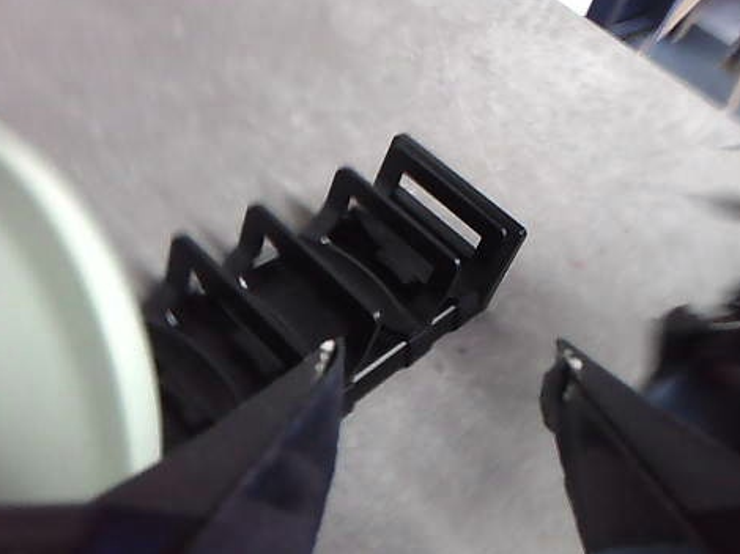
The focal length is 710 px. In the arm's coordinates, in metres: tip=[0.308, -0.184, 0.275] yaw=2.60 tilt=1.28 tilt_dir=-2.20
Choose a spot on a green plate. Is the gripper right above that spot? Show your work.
Green plate: pixel (10, 315)
Going straight down, the gripper lands: below the picture
Offset right in the picture: about -0.129 m
Offset up in the picture: about 0.106 m
Picture right, in the arm's axes = (cos(yaw), sin(yaw)) = (cos(2.60), sin(2.60)) = (-0.857, 0.516)
Picture up, in the arm's axes = (-sin(yaw), cos(yaw)) = (-0.516, -0.857)
Move = offset right * picture right + offset up * picture up = -0.129 * (-0.857, 0.516) + 0.106 * (-0.516, -0.857) = (0.056, -0.157) m
New position = tip + move = (0.308, -0.184) + (0.056, -0.157) = (0.364, -0.341) m
Distance to move = sqrt(0.056^2 + (-0.157)^2) = 0.167 m
Lined up (within 0.02 m)? 0.167 >= 0.02, so no
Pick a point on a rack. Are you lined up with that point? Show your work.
Rack: pixel (358, 268)
Going straight down, the gripper lands: below the picture
Offset right in the picture: about 0.002 m
Offset up in the picture: about 0.270 m
Picture right, in the arm's axes = (cos(yaw), sin(yaw)) = (cos(2.60), sin(2.60)) = (-0.857, 0.516)
Picture up, in the arm's axes = (-sin(yaw), cos(yaw)) = (-0.516, -0.857)
Move = offset right * picture right + offset up * picture up = 0.002 * (-0.857, 0.516) + 0.270 * (-0.516, -0.857) = (-0.141, -0.230) m
New position = tip + move = (0.308, -0.184) + (-0.141, -0.230) = (0.167, -0.414) m
Distance to move = sqrt((-0.141)^2 + (-0.230)^2) = 0.270 m
Lined up (within 0.02 m)? 0.270 >= 0.02, so no
